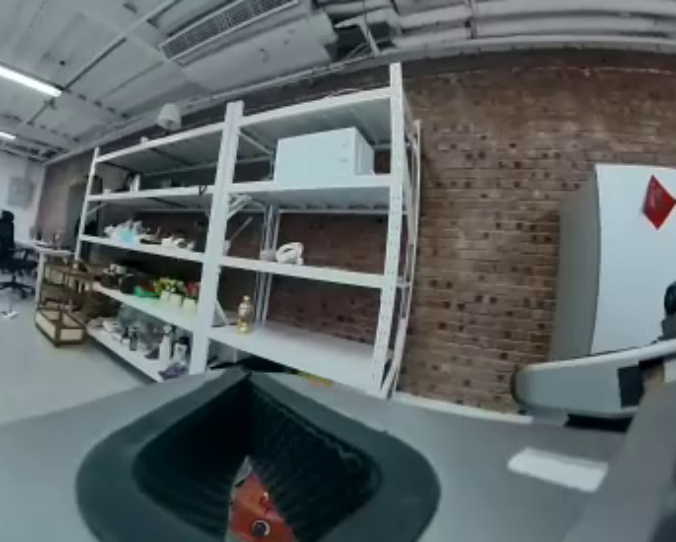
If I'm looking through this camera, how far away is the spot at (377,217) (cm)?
Approx. 193.1 centimetres.
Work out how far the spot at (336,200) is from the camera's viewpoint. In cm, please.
Approx. 166.8 centimetres.
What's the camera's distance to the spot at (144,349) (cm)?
Approx. 191.4 centimetres.
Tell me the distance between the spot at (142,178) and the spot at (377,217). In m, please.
Approx. 2.010 metres.
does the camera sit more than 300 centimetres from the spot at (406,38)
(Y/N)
N.
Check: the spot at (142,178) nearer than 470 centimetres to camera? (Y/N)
Y.
